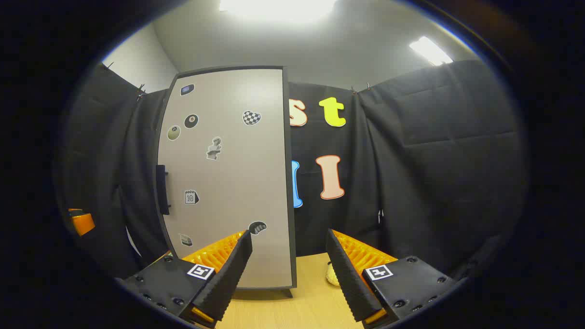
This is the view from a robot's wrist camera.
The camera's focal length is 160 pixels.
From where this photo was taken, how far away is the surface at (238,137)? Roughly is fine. 15 in.
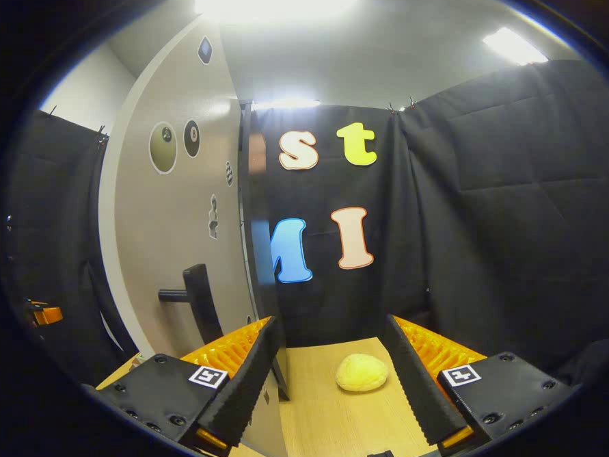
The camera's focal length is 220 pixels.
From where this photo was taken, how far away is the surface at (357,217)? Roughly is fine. 39 in.
